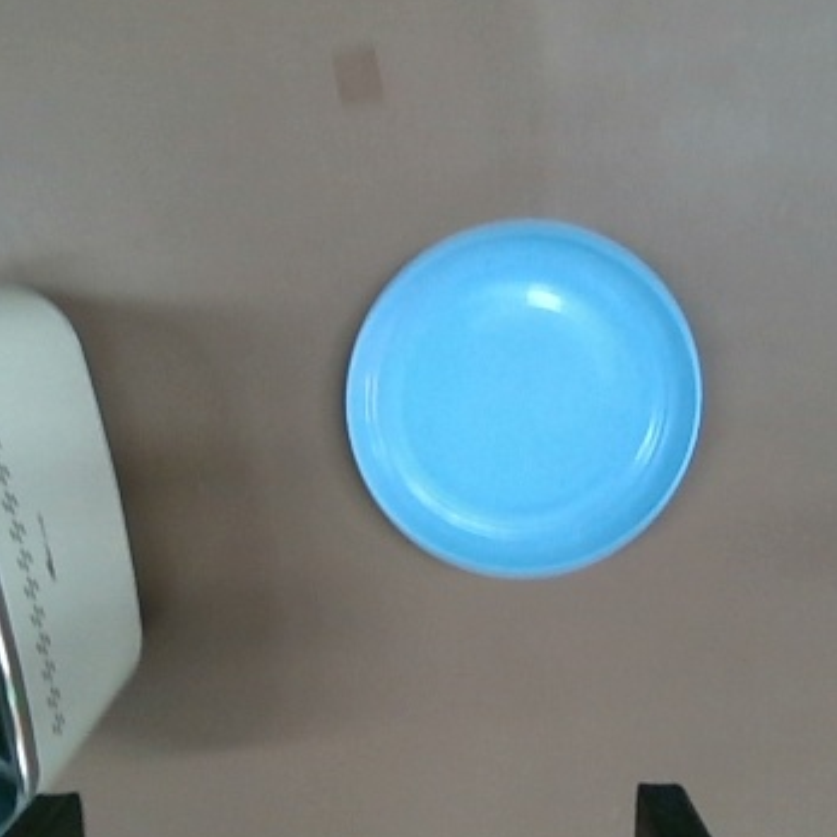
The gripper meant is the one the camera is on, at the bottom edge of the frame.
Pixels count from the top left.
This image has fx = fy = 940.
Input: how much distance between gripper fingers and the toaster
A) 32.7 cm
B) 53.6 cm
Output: A
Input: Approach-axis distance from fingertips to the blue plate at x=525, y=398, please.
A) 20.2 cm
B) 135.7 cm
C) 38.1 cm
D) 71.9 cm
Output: C
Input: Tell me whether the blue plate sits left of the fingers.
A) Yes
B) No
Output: B
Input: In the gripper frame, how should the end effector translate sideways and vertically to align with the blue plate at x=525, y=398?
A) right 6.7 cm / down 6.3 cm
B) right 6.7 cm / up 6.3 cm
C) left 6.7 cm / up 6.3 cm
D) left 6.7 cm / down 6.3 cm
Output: B
